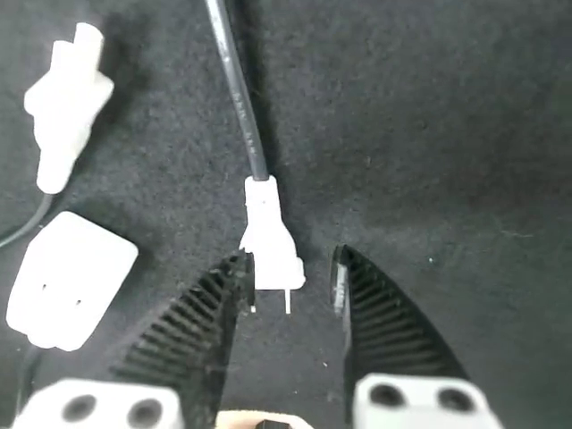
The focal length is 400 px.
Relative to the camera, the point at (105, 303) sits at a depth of 13.8 centimeters.
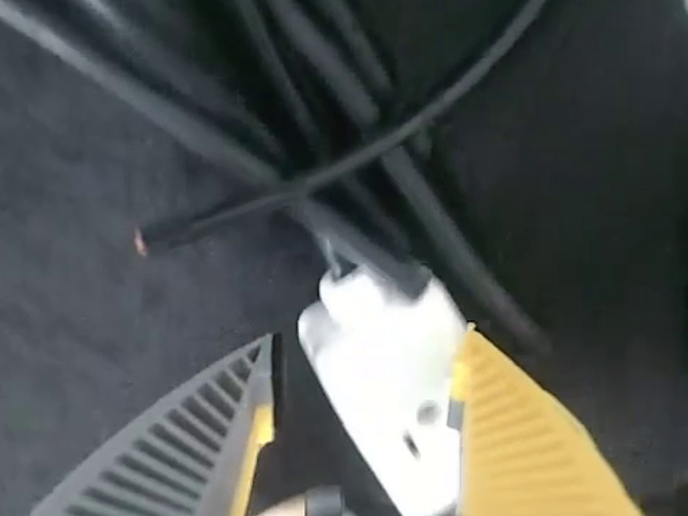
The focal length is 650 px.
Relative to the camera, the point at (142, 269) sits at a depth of 12.8 centimeters.
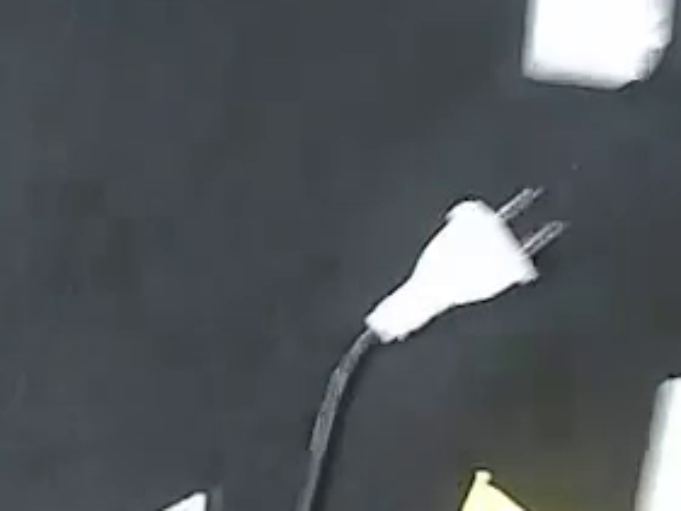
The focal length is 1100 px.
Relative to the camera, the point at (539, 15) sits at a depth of 31.2 centimeters.
